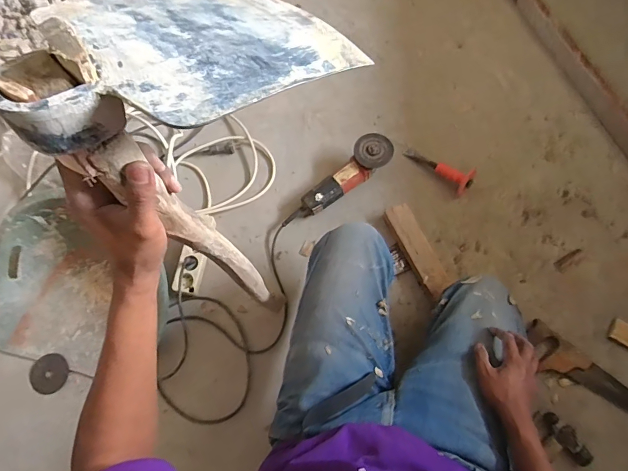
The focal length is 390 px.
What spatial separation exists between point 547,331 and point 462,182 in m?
0.40

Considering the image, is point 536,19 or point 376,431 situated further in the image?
point 536,19

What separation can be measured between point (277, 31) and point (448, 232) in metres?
0.78

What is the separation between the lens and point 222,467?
84.7 centimetres

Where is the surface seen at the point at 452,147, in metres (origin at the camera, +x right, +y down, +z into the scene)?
(0.392, -0.250, 1.091)

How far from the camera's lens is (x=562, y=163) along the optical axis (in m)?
1.07

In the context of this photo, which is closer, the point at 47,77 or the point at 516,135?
the point at 47,77

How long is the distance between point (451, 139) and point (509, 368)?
69.4 cm

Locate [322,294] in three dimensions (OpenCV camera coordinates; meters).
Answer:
(0.015, 0.104, 0.683)

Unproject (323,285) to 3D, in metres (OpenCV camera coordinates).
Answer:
(0.017, 0.090, 0.692)

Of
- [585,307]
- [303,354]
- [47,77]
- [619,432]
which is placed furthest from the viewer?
[585,307]

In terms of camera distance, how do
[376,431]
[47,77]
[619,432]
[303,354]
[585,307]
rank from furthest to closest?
1. [585,307]
2. [619,432]
3. [303,354]
4. [376,431]
5. [47,77]

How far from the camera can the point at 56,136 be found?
236mm

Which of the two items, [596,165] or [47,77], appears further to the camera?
[596,165]

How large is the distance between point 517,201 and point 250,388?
83.7cm

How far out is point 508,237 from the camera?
1007 mm

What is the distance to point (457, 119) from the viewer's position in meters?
1.11

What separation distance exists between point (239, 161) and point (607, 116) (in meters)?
1.02

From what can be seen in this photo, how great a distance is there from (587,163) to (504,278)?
43.1 centimetres

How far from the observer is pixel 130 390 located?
0.39 meters

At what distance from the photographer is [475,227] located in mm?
1004

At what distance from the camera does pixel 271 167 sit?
3.525 ft

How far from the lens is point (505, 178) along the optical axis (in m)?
1.05
